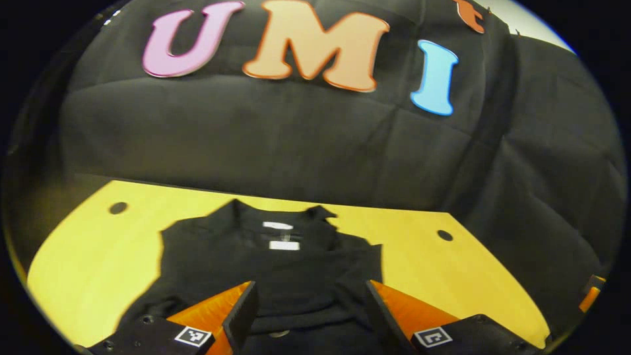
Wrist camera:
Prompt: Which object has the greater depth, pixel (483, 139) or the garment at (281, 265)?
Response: pixel (483, 139)

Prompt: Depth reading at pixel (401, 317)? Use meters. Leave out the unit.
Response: 0.076

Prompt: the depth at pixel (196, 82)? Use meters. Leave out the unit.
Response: 0.425

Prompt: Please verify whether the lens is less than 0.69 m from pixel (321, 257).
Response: yep

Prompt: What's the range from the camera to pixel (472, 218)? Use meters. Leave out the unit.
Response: 0.826

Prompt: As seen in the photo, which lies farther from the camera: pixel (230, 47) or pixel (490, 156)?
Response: pixel (490, 156)

